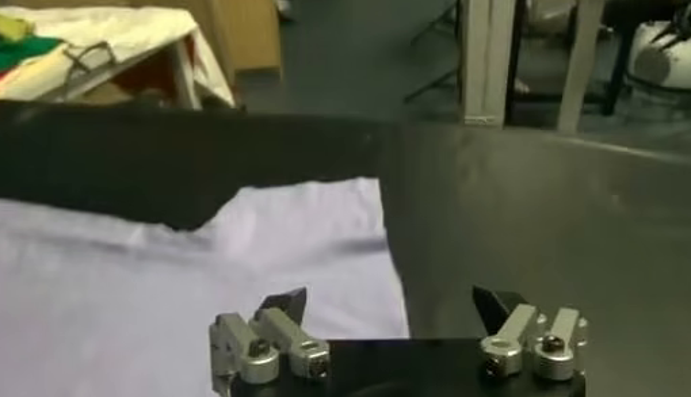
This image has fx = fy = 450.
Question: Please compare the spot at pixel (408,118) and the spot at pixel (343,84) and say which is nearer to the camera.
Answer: Out of the spot at pixel (408,118) and the spot at pixel (343,84), closest to the camera is the spot at pixel (408,118).

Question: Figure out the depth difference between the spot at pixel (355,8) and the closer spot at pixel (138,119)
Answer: The front-to-back separation from the spot at pixel (138,119) back to the spot at pixel (355,8) is 373 centimetres.

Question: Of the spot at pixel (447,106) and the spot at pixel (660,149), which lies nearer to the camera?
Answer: Depth-wise, of the spot at pixel (447,106) and the spot at pixel (660,149), the nearer is the spot at pixel (660,149).

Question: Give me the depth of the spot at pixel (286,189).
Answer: The estimated depth of the spot at pixel (286,189) from the camera is 51 centimetres.

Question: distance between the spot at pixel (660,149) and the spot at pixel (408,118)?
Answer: Straight-line distance, the spot at pixel (660,149) to the spot at pixel (408,118): 192 centimetres.

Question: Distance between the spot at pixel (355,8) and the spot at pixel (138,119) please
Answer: From the spot at pixel (355,8) to the spot at pixel (138,119) it is 415 centimetres.

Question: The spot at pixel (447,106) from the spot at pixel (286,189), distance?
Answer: From the spot at pixel (447,106) to the spot at pixel (286,189) it is 213 centimetres.

